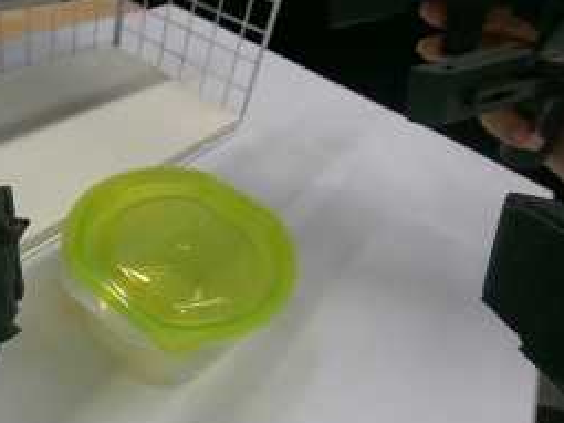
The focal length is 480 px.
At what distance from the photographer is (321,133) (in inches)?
18.58

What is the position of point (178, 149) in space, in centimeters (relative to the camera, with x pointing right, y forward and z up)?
(-7.8, 35.1, 4.6)

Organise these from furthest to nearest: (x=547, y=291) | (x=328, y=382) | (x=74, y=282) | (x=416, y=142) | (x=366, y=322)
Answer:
(x=416, y=142) → (x=366, y=322) → (x=328, y=382) → (x=74, y=282) → (x=547, y=291)

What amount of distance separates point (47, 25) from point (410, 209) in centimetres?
40.5

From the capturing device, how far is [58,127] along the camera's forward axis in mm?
322

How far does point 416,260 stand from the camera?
0.370m

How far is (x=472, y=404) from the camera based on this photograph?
0.287 m

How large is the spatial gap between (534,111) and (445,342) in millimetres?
148

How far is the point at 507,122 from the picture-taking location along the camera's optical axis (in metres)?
0.262

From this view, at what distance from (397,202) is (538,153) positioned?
15.6cm

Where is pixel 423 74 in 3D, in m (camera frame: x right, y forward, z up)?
(0.049, 0.178, 0.049)

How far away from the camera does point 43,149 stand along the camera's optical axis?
299 millimetres

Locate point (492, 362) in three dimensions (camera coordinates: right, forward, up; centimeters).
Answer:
(12.5, 31.7, -9.1)

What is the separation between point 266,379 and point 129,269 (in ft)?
0.323

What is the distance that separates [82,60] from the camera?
1.322ft

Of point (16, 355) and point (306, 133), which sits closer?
point (16, 355)

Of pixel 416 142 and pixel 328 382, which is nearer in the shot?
pixel 328 382

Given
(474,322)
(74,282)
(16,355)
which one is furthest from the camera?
(474,322)

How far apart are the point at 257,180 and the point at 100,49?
8.00 inches

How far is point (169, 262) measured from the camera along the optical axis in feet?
0.685

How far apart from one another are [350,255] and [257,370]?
0.124 m

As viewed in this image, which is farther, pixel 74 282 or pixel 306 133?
pixel 306 133

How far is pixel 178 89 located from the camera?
0.421 metres
